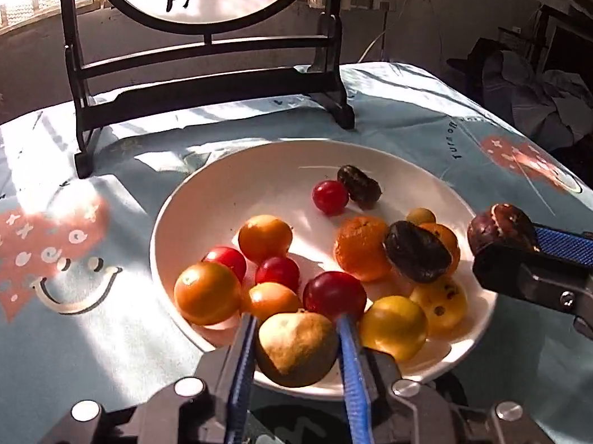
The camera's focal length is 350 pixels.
Side to side, the width of the small red round fruit at <328, 196> is about 32 millimetres.
Measured point to point, the white plate at <266, 178> and the small red round fruit at <328, 196> are 67 millimetres apart.
Checking the orange fruit at <262, 236> against the white plate, the one with less depth is the orange fruit.
